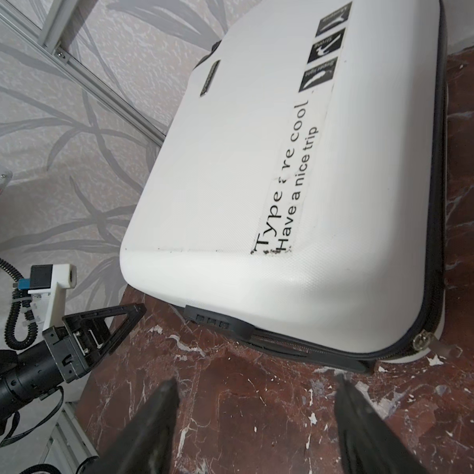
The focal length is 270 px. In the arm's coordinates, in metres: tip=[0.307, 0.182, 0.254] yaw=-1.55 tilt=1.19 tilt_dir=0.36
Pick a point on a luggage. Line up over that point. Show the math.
Luggage: at (283, 234)
Going straight down, the gripper lands at: (411, 418)
Error right in the picture ≈ 0.004 m
Error up in the picture ≈ 0.079 m
Picture right, in the arm's axes = (cos(yaw), sin(yaw)) = (cos(-1.55), sin(-1.55)) = (0.021, -1.000)
Picture up, in the arm's axes = (-sin(yaw), cos(yaw)) = (1.000, 0.021)
Move = error right · picture right + error up · picture up = 0.004 · (0.021, -1.000) + 0.079 · (1.000, 0.021) = (0.079, -0.002) m
Goal = tip + move = (0.307, 0.182) + (0.079, -0.002) = (0.386, 0.180) m
Length of the move = √(0.079² + (-0.002)²) = 0.079 m
Lined up to begin with (within 0.02 m)? 0.079 ≥ 0.02, so no
